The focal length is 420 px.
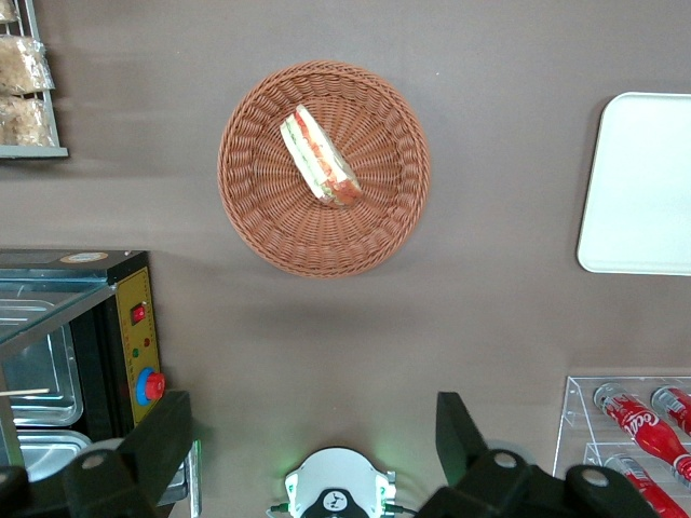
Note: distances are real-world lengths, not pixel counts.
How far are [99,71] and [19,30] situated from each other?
102 millimetres

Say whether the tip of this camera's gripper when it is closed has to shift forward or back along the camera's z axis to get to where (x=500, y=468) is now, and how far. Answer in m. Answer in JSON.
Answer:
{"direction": "back", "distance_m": 0.063}

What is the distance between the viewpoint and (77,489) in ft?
0.310

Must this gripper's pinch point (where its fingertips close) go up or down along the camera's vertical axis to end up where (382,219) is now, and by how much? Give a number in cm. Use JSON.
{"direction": "up", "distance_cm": 12.0}

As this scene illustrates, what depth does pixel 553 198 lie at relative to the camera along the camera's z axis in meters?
0.634

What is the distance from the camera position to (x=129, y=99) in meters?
0.605

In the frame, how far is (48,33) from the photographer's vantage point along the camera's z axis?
1.913 feet

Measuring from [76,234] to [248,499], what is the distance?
558 millimetres

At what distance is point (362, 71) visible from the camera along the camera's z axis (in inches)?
21.33

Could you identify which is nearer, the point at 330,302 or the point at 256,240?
the point at 256,240

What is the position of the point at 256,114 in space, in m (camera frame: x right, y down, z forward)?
(-0.127, -0.207, 0.577)

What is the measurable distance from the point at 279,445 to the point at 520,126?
2.175ft

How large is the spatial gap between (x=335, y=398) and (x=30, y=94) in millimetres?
644

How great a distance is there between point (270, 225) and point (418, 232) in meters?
0.227

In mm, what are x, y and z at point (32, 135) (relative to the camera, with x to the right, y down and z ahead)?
(-436, -179, 575)

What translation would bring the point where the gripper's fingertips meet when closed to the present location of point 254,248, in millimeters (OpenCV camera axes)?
(-123, -75, 439)

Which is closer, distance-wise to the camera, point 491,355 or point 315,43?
point 315,43

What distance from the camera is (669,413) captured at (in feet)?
2.231

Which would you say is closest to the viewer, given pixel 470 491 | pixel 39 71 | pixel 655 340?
pixel 470 491

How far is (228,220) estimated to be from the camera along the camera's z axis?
64.9 cm

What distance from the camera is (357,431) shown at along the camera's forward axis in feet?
2.434

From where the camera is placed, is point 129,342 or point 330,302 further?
point 330,302

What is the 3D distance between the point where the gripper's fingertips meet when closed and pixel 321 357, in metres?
0.554

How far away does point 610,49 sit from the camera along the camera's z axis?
58.1 centimetres

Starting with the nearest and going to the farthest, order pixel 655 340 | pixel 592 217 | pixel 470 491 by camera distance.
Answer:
pixel 470 491 → pixel 592 217 → pixel 655 340

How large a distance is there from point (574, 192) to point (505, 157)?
122 mm

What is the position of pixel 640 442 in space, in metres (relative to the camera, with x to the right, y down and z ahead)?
(0.429, 0.262, 0.611)
